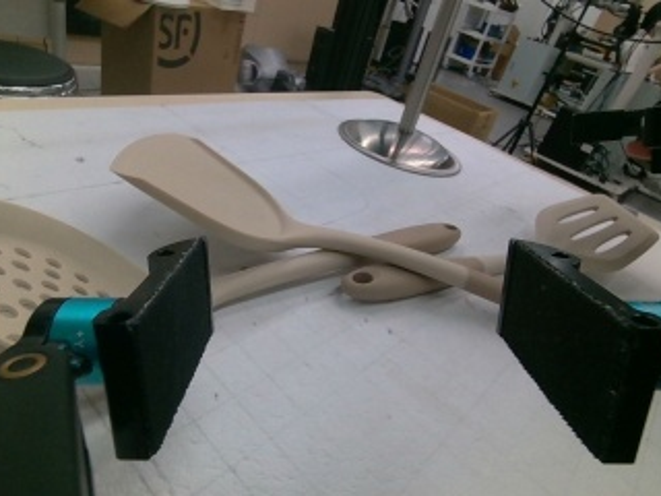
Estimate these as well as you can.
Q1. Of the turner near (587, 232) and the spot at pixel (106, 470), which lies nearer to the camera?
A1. The spot at pixel (106, 470) is nearer the lens.

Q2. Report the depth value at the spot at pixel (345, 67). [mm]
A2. The camera is 2678 millimetres from the spot at pixel (345, 67).

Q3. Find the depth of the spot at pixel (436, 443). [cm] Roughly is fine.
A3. About 20 centimetres from the camera.

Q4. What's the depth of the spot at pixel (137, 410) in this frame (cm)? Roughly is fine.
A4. Looks like 7 centimetres.

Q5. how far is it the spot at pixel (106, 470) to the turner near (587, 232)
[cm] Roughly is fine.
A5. Roughly 40 centimetres in a straight line.

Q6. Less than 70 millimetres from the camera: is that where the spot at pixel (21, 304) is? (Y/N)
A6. N

